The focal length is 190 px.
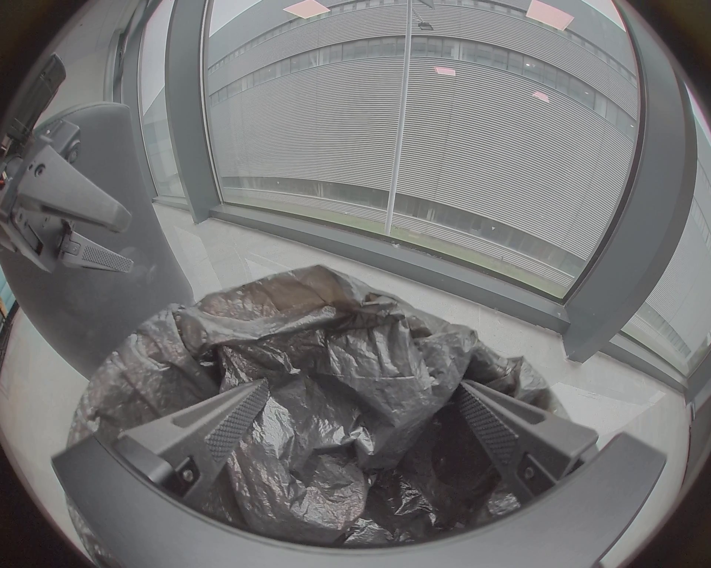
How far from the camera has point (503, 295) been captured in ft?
1.260

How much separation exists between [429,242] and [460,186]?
0.164m

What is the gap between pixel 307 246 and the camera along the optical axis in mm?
569

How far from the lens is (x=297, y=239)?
1.915 ft

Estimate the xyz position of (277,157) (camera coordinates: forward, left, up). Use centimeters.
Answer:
(53.5, 25.6, 42.1)

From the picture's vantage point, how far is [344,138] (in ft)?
1.390

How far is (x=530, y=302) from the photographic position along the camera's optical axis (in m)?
0.369

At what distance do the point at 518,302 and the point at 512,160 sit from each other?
0.322 meters

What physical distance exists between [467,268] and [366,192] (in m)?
0.334

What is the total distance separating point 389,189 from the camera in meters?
0.460

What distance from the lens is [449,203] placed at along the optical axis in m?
0.412

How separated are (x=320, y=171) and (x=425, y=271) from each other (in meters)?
0.411

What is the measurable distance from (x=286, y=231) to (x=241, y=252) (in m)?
0.157

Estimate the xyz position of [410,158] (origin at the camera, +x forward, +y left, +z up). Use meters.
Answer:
(0.391, -0.129, 0.298)

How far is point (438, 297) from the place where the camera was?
431mm

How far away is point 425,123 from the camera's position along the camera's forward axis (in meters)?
0.328

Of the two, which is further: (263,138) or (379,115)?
(263,138)

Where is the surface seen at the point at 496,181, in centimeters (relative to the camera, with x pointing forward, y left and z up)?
(33.0, -31.0, 22.9)

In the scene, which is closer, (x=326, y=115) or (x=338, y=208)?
(x=326, y=115)

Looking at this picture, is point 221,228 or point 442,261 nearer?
point 442,261

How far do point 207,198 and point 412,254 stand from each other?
0.923m
